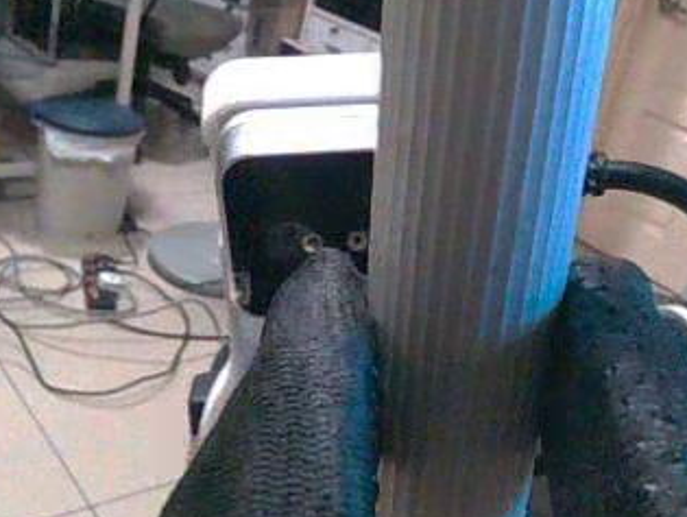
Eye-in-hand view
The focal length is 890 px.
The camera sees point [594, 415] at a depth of 7.8 centimeters.
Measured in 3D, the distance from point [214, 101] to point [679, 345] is 11.0 centimeters.
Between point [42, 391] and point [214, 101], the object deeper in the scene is point [42, 391].
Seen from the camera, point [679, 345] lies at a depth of 8.3 centimeters.
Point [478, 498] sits 9.6 centimeters from the camera.
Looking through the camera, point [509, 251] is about 8.0 centimeters away.
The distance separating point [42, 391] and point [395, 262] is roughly 144.4 centimeters.
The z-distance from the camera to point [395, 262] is 8.6 centimeters.
